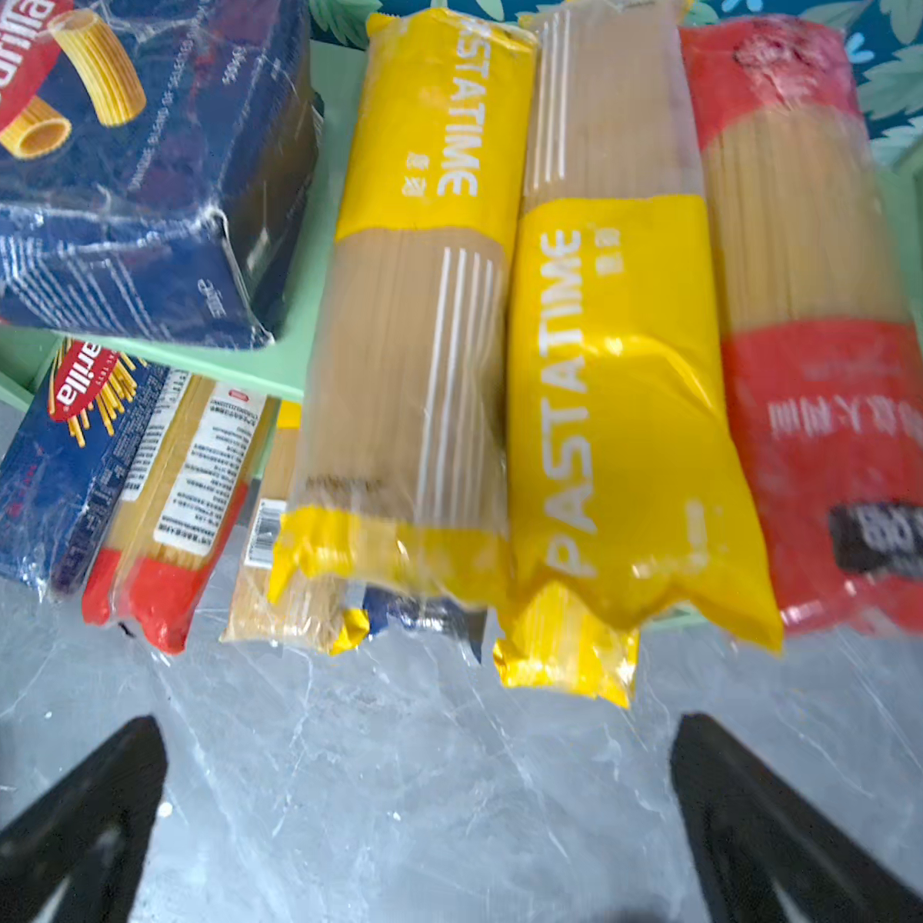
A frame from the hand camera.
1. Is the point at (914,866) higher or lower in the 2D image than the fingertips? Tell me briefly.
The point at (914,866) is lower in the 2D image.
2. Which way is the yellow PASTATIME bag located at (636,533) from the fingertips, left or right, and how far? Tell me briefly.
Approximately 2.7 inches to the right.
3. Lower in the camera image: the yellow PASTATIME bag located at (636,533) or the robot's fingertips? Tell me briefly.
In the camera image, the robot's fingertips appear lower than the yellow PASTATIME bag located at (636,533).
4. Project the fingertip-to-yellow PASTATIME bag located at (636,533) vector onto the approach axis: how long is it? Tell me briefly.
Around 2.5 inches forward.
